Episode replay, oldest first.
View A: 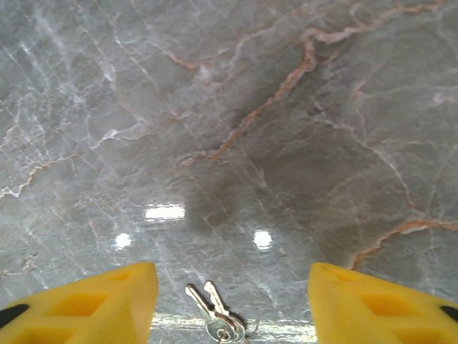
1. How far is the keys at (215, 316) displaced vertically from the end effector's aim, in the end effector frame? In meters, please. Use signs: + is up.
-0.034
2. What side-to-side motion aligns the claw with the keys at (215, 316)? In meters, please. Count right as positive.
-0.008
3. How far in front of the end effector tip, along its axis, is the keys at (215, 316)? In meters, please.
0.010
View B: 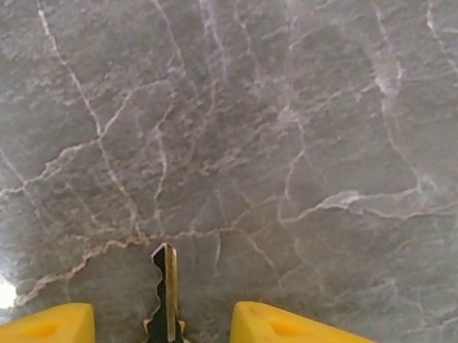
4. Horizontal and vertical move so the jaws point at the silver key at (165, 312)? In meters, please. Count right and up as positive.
(0.000, 0.003)
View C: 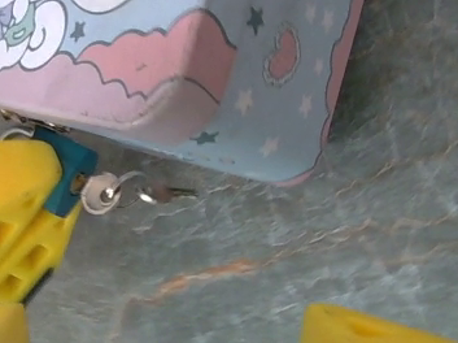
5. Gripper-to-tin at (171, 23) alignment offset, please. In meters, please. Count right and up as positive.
(0.001, 0.047)
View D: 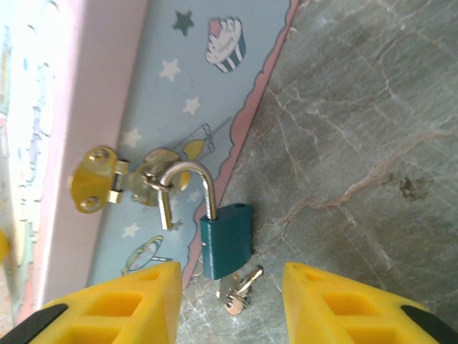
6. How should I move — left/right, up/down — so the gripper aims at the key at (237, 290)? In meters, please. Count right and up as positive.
(0.002, -0.036)
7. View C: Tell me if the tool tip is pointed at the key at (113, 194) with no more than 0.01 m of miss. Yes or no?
No.
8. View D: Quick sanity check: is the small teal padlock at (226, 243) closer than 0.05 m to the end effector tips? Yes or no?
Yes.
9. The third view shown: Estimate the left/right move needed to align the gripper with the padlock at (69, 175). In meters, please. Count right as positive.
-0.031
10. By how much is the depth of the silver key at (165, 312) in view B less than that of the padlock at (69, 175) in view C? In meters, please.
0.072
